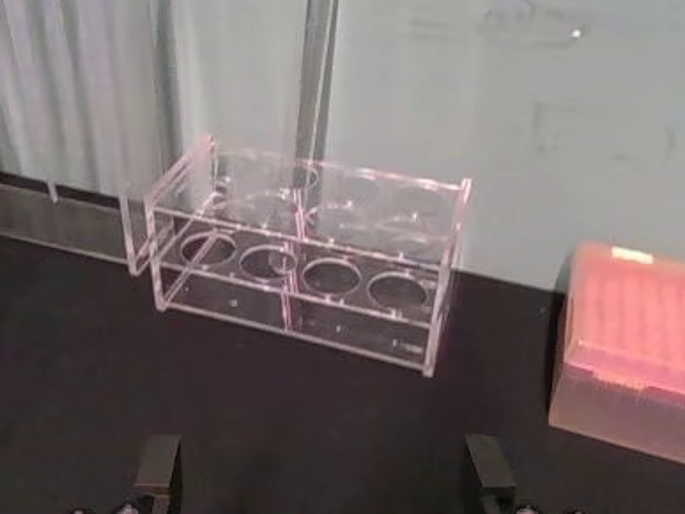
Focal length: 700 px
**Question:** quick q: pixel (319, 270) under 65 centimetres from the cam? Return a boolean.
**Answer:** true

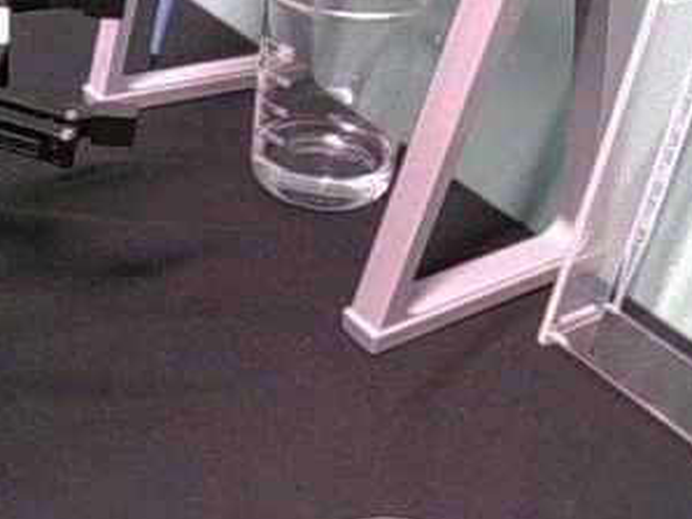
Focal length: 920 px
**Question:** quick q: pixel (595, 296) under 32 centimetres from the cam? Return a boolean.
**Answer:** false

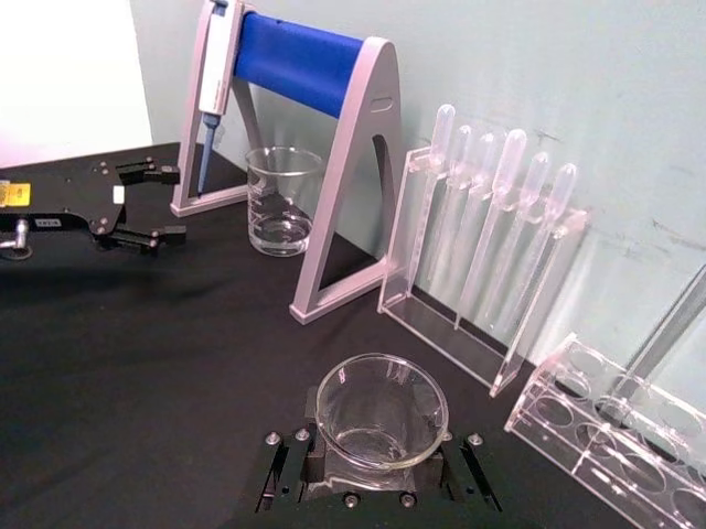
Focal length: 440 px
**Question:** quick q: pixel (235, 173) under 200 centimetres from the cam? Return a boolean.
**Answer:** true

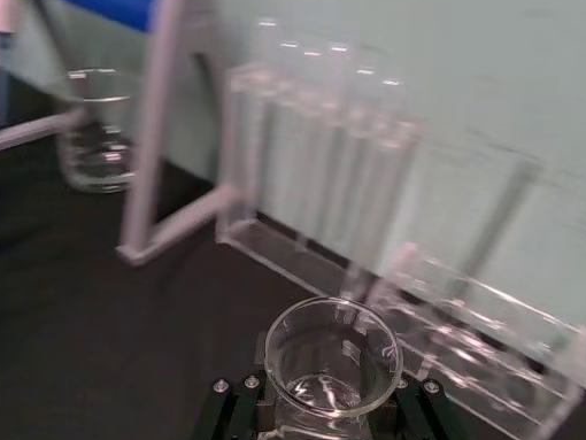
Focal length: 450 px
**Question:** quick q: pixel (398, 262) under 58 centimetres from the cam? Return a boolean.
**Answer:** true

